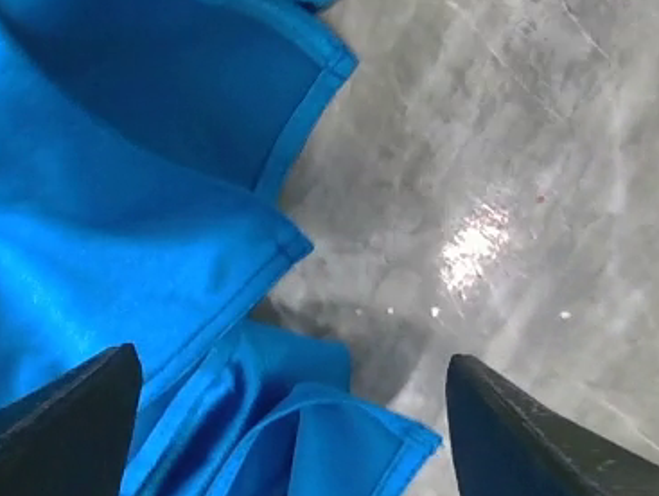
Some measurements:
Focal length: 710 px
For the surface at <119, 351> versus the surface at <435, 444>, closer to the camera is the surface at <119, 351>.
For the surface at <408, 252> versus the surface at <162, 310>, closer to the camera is the surface at <162, 310>.
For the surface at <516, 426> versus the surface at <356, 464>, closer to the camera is the surface at <516, 426>.
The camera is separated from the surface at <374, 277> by 10 in.
